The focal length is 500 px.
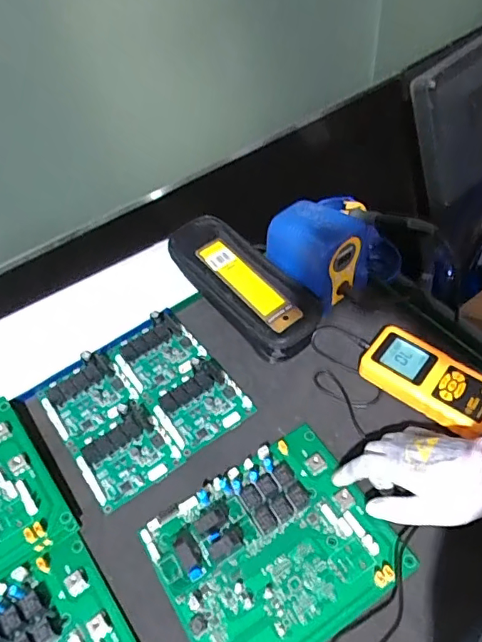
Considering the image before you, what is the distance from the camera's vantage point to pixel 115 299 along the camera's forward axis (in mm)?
913

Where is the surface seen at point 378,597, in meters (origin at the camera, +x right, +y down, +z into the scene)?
(0.119, 0.240, 0.424)

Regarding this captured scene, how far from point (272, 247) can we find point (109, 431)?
0.292 m

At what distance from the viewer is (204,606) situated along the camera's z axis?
0.433 m

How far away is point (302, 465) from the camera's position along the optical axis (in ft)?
1.660

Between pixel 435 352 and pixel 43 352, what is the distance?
67.9 centimetres

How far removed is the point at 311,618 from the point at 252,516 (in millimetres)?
99

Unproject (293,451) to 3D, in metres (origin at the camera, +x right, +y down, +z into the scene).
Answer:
(0.055, 0.137, 0.516)

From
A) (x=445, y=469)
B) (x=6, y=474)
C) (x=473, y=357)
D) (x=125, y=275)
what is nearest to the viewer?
(x=445, y=469)

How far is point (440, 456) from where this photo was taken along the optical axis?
0.427m

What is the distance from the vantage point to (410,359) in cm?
54.4

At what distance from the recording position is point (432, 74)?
897 mm

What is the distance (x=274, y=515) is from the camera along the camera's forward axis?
0.466m

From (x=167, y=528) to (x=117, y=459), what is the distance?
3.68 inches

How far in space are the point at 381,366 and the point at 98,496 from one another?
0.324 metres

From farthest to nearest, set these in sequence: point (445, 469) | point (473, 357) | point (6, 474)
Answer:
point (473, 357) → point (6, 474) → point (445, 469)

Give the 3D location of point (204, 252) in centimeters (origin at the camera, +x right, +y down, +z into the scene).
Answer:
(-4.6, -8.8, 64.8)

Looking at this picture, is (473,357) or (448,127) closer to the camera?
(473,357)

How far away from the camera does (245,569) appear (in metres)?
0.449

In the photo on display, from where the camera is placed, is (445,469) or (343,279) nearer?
(445,469)

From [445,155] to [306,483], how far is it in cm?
80.6

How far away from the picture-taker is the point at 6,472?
1.658ft

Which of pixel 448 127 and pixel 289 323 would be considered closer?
pixel 289 323
